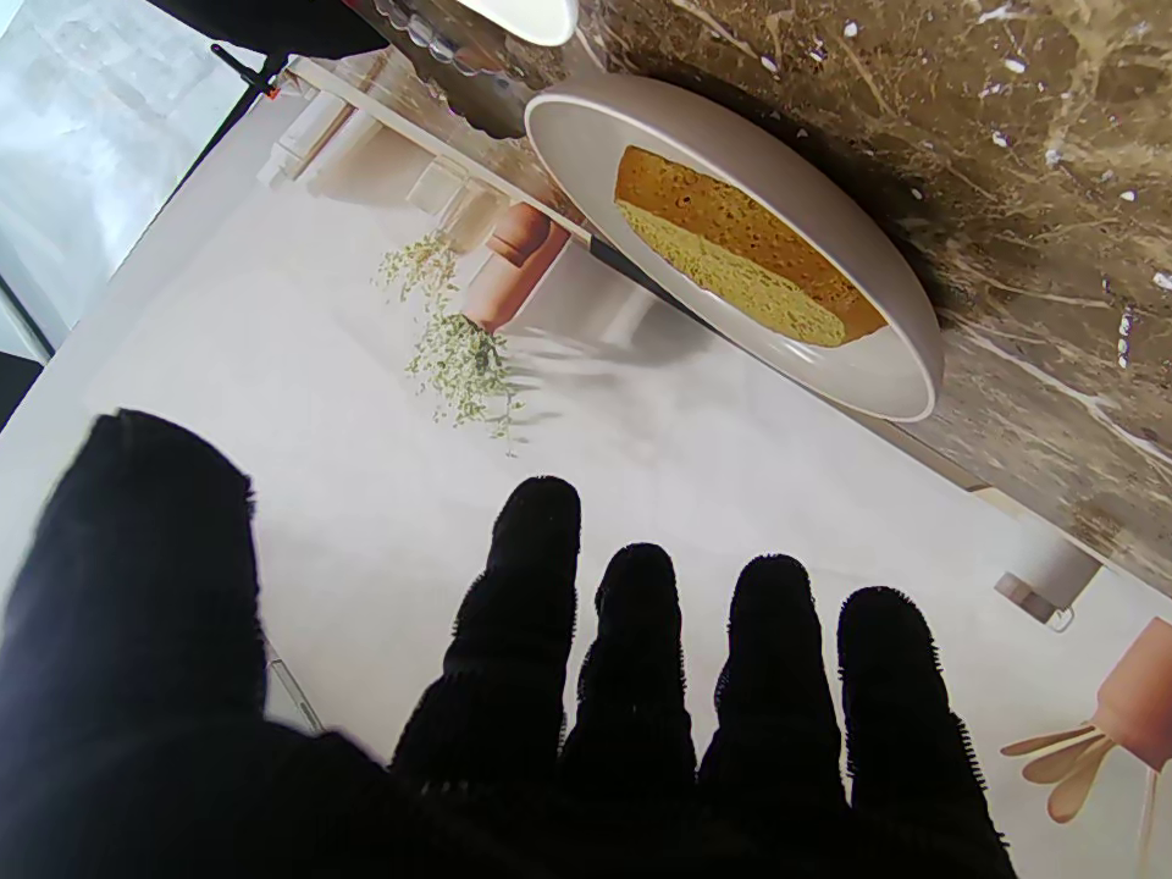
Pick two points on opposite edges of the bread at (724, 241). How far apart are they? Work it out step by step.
Real size ≈ 15.1 cm
Endpoints: (619, 166), (859, 337)
Size in the image = √((859 - 619)² + (337 - 166)²) = 295 px
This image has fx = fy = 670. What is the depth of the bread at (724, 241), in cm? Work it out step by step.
Distance = focal length × real size / size in the image = 670 × 15.1 / 295 = 34.3 cm
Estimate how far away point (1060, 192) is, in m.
0.192
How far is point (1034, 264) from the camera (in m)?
0.234
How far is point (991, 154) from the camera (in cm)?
19.8
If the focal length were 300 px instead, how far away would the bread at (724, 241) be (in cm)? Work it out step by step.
Distance = focal length × real size / size in the image = 300 × 15.1 / 295 = 15.4 cm
